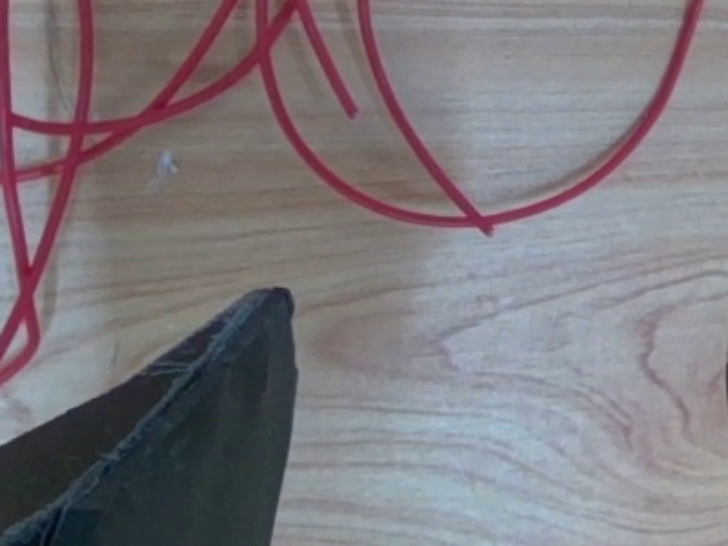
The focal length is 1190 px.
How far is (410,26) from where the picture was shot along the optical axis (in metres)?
0.201

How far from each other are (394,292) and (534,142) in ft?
0.119

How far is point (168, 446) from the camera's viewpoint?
0.100 meters

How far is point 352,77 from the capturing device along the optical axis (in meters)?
0.201

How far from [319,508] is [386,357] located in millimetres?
29

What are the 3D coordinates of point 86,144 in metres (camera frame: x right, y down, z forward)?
(-0.044, -0.021, 0.196)

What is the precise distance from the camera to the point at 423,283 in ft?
0.691

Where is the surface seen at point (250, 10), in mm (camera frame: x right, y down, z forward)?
(-18, -43, 196)

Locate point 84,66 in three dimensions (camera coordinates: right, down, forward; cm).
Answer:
(-4.4, -3.3, 19.3)

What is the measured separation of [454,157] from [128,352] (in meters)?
0.064

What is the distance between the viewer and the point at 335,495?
21.6cm

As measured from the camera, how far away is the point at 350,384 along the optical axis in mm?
212

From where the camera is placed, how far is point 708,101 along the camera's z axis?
213 mm

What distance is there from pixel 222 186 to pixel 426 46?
42 mm

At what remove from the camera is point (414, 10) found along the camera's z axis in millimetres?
200

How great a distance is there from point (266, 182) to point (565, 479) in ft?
0.261

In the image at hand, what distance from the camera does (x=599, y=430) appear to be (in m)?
0.223
